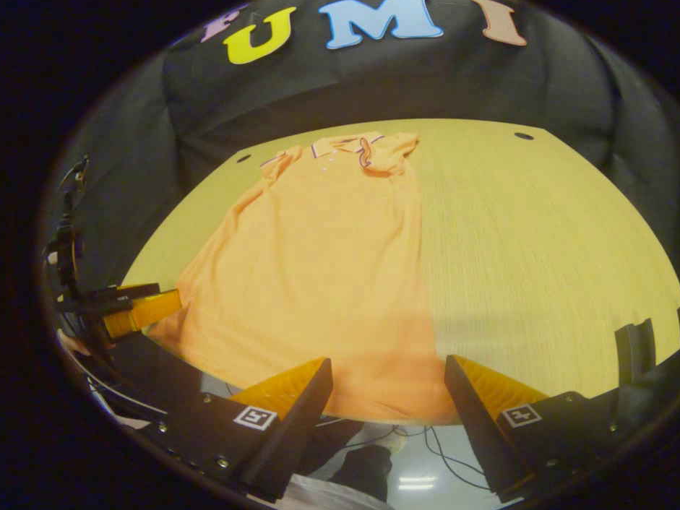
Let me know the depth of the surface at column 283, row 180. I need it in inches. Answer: The camera is 16.4 in from the surface at column 283, row 180.
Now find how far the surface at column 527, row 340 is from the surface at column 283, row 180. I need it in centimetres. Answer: They're about 45.7 cm apart.
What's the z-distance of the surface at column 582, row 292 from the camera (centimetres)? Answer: It's about 13.2 cm away.
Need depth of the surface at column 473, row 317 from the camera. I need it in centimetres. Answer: The camera is 16.6 cm from the surface at column 473, row 317.
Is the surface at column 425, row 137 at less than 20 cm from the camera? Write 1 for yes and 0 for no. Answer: 0
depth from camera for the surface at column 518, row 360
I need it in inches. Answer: It's roughly 4.9 in from the lens.
